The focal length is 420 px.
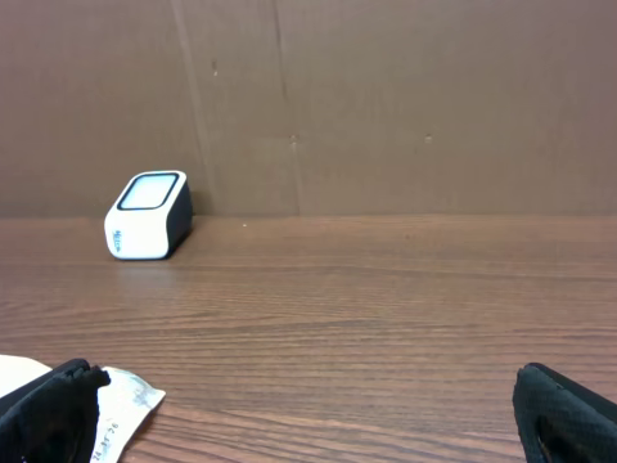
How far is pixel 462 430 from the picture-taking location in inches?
11.19

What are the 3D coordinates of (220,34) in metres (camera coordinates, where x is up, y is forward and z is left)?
(0.271, 0.572, 0.121)

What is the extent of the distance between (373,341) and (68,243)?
51.6cm

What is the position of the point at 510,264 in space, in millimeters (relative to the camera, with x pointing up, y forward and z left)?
(-38, 470, -232)

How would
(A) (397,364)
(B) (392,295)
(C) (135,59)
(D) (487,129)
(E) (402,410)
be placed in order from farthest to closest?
(C) (135,59)
(D) (487,129)
(B) (392,295)
(A) (397,364)
(E) (402,410)

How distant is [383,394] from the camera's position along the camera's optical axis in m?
0.321

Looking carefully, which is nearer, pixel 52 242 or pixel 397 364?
pixel 397 364

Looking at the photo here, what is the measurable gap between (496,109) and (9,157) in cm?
81.7

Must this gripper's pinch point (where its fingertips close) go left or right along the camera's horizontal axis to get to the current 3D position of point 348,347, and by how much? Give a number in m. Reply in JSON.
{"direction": "right", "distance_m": 0.035}

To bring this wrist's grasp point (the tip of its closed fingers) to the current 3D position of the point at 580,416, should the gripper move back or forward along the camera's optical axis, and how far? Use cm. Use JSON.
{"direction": "back", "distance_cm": 2.3}

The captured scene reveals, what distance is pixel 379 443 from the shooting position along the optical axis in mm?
283

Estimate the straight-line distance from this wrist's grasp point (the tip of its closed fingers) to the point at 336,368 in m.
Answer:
0.269

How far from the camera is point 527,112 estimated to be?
0.532 m

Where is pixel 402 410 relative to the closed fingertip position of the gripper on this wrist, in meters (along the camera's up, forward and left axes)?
(-0.098, 0.210, -0.068)

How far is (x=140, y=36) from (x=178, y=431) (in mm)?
536

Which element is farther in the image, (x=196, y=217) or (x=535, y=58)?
(x=196, y=217)

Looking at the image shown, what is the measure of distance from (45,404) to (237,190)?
610mm

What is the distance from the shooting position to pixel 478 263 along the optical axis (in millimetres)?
480

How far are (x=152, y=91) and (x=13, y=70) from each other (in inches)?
9.71

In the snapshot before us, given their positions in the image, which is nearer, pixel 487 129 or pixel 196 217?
pixel 487 129

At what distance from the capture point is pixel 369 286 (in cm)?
46.1

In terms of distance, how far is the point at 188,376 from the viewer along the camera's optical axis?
1.186ft

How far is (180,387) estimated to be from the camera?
35.0 cm

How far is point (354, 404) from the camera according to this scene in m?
0.315

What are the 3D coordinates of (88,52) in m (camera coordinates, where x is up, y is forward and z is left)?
(0.270, 0.628, 0.331)

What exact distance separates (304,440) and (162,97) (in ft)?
1.752

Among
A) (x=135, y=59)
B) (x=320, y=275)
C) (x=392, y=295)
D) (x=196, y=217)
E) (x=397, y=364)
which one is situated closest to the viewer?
(x=397, y=364)
